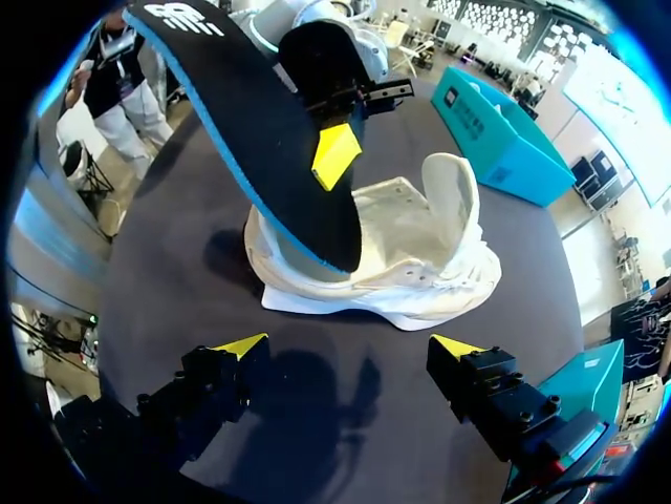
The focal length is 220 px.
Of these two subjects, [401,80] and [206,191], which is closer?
[401,80]

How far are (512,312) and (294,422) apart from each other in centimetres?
33.8

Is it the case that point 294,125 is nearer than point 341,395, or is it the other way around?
point 294,125

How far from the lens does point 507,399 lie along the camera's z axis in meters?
0.05

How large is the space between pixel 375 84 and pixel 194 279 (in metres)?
0.28

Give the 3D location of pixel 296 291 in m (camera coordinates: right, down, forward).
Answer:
(-0.041, 0.025, 0.161)

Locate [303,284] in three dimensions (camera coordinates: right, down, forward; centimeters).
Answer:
(-3.3, 1.8, 15.2)

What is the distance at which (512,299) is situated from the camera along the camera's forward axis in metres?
0.28

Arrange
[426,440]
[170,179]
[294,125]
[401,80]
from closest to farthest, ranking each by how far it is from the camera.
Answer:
[294,125] < [401,80] < [426,440] < [170,179]

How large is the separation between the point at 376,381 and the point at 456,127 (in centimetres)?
54.0

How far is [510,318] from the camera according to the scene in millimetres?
268

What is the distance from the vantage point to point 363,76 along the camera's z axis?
5.56 inches

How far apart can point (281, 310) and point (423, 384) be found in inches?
7.05

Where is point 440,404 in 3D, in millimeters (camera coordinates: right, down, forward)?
(108, 174, 205)

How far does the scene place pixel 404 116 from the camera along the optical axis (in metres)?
0.43

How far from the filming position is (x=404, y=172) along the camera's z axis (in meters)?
0.34

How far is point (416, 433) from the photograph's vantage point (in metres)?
0.19

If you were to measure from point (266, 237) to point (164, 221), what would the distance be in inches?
9.20

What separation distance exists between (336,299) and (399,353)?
0.12m

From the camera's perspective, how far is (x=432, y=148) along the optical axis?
15.42 inches

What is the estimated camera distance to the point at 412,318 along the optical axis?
0.22 meters

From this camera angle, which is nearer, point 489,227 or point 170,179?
point 170,179

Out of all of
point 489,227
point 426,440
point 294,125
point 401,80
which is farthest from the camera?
point 489,227
